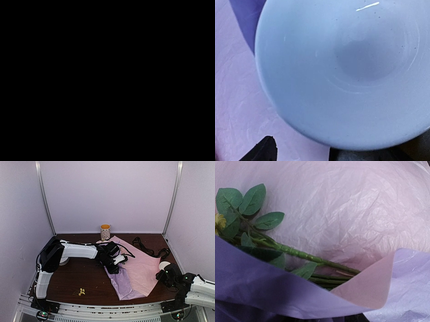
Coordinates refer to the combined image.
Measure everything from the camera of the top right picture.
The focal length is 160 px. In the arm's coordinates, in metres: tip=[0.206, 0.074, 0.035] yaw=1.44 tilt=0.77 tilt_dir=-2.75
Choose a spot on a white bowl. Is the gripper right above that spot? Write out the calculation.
White bowl: pixel (357, 44)
Where the gripper would land: (339, 135)
Error right in the picture ≈ 0.023 m
Error up in the picture ≈ 0.066 m
Picture right, in the arm's axes = (cos(yaw), sin(yaw)) = (cos(1.44), sin(1.44)) = (0.130, 0.991)
Picture up, in the arm's axes = (-sin(yaw), cos(yaw)) = (-0.991, 0.130)
Move = error right × picture right + error up × picture up = 0.023 × (0.130, 0.991) + 0.066 × (-0.991, 0.130) = (-0.062, 0.031) m
Target = tip + move = (0.206, 0.074) + (-0.062, 0.031) = (0.144, 0.105) m
Length of the move = √((-0.062)² + 0.031²) = 0.069 m
Lined up (within 0.02 m)? 0.069 ≥ 0.02, so no
